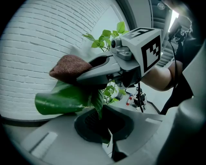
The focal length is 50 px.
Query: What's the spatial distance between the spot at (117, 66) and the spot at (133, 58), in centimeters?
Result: 3.9 cm.
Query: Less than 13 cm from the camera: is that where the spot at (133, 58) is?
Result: Yes.
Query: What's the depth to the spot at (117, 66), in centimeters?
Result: 9.4 cm.
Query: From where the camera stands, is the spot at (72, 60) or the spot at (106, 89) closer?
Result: The spot at (72, 60).
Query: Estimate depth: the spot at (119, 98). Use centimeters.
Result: 221.4 cm.
